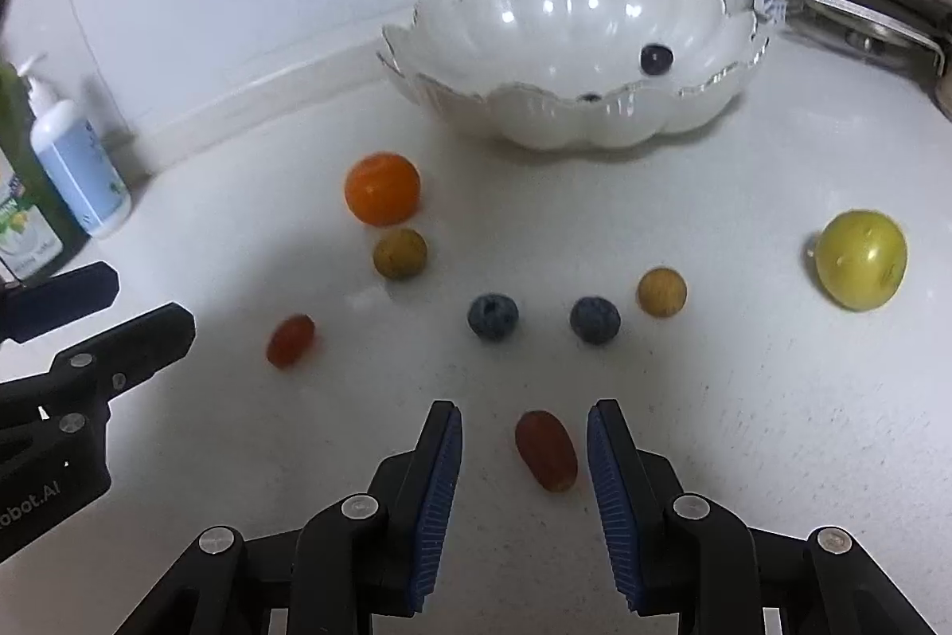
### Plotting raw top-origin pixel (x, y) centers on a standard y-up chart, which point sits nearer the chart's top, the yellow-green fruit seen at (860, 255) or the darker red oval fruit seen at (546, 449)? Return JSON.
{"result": "the darker red oval fruit"}

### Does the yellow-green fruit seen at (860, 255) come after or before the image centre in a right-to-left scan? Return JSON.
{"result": "before"}

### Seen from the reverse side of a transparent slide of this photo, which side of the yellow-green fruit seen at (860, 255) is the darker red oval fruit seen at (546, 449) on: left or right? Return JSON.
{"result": "right"}

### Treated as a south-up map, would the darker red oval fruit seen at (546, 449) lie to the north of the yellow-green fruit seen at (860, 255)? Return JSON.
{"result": "yes"}

